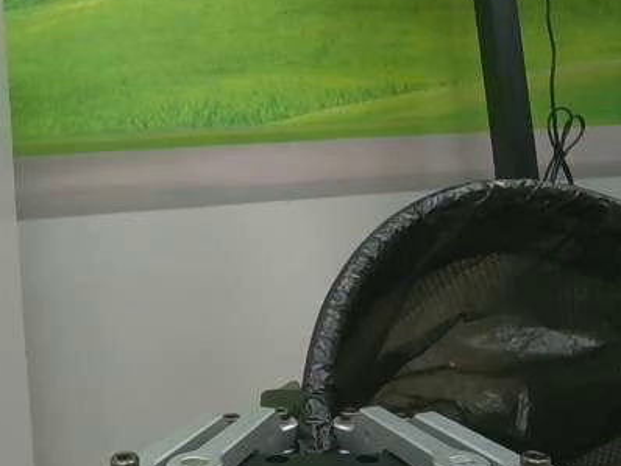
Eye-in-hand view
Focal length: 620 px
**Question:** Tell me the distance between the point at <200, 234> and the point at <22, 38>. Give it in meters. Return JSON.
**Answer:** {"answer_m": 0.347}

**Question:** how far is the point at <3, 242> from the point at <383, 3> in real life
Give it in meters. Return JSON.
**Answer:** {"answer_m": 0.666}

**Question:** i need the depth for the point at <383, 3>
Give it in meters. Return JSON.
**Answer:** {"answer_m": 0.934}

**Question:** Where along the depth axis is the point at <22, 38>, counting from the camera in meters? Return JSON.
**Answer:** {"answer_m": 0.796}

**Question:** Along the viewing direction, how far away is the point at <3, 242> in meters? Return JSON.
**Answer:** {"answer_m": 0.496}

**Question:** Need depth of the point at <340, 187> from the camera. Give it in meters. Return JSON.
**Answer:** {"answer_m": 0.879}

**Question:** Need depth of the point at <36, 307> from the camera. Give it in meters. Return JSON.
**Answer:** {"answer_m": 0.753}

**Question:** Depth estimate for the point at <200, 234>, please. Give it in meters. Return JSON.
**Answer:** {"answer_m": 0.820}

